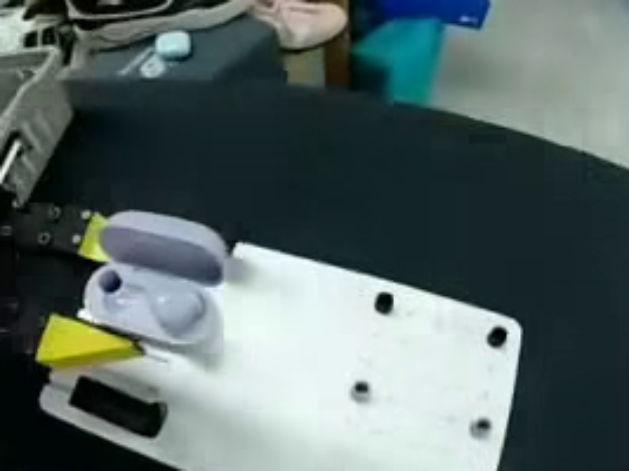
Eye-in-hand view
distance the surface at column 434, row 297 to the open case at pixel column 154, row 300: 21.6cm
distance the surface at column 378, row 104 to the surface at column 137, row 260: 32.5cm
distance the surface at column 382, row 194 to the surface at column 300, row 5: 60.1cm
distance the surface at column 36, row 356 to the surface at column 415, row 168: 32.0cm
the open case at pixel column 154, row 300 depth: 16.3cm
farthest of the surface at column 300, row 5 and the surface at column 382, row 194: the surface at column 300, row 5
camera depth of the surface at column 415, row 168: 40.0cm
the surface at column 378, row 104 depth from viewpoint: 44.1cm
